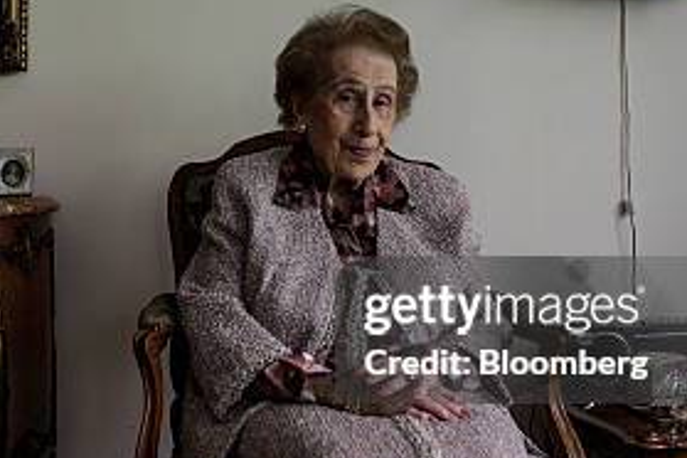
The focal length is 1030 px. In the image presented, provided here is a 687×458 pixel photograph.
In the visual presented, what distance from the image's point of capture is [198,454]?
1811 mm

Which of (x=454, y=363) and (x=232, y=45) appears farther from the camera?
(x=232, y=45)

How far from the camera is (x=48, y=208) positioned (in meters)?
2.32

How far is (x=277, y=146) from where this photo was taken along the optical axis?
2.22m

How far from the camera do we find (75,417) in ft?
8.52

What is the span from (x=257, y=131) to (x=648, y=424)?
112 centimetres

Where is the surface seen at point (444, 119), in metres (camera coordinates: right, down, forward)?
(0.26, -0.29, 2.72)

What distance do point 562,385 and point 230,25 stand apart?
122 cm

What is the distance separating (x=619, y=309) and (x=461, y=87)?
68 cm

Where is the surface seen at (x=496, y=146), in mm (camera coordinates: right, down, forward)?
(392, -218, 2748)

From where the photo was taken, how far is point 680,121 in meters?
2.85

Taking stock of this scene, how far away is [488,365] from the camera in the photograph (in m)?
1.92

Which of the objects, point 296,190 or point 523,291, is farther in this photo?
point 523,291

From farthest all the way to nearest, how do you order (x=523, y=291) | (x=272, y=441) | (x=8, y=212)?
1. (x=523, y=291)
2. (x=8, y=212)
3. (x=272, y=441)

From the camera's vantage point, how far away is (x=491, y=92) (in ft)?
8.97

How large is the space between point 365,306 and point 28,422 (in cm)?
88

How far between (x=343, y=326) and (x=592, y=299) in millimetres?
784

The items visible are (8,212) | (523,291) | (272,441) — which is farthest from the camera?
(523,291)

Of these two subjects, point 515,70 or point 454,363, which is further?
point 515,70

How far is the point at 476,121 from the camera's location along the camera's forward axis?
8.96ft

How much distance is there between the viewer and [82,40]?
8.29ft

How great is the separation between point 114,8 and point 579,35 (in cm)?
122

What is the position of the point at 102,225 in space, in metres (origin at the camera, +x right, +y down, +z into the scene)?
(-0.62, -0.01, 2.57)
